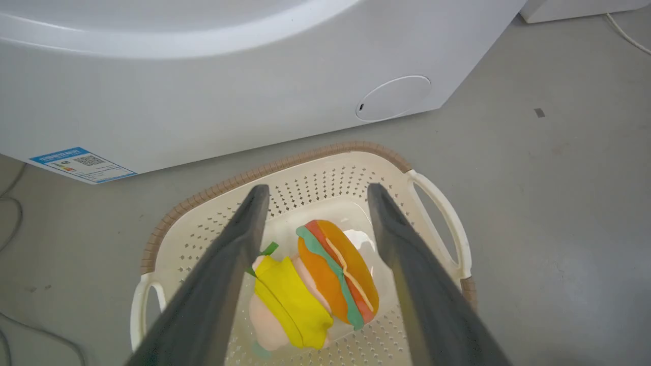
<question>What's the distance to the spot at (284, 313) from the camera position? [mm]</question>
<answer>The spot at (284, 313) sits about 290 mm away.</answer>
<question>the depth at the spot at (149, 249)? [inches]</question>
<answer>Maybe 10 in.</answer>
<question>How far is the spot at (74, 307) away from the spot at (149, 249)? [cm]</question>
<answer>Around 28 cm, point to point.</answer>
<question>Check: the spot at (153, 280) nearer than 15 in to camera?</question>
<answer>yes</answer>
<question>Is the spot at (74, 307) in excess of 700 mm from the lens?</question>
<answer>no</answer>
